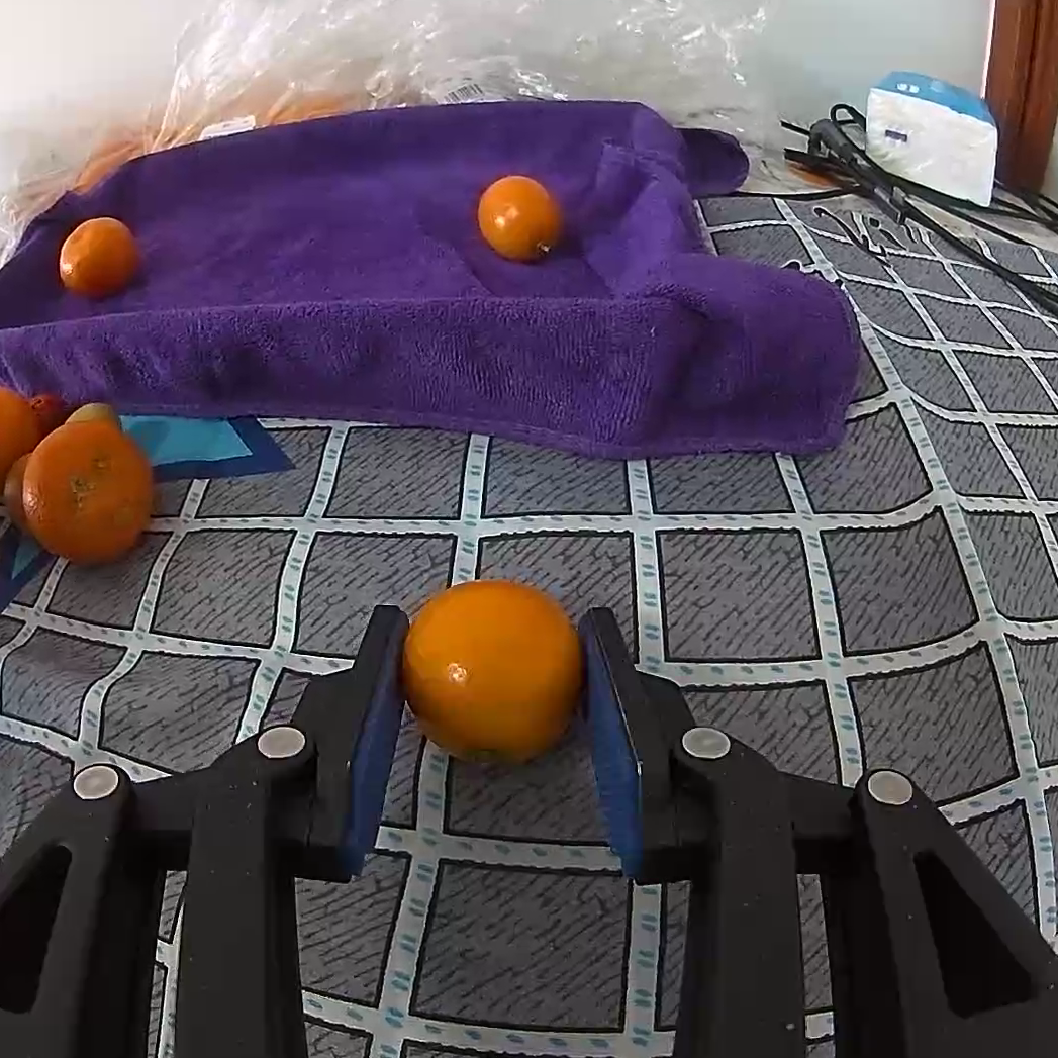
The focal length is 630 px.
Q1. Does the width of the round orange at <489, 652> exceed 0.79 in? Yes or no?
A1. yes

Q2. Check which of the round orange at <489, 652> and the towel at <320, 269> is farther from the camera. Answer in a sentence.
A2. Checking the round orange at <489, 652> against the towel at <320, 269>, the farther from the camera turns out to be the towel.

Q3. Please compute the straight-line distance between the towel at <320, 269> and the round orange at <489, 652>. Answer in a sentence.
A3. The distance from the towel at <320, 269> to the round orange at <489, 652> is 196 mm.

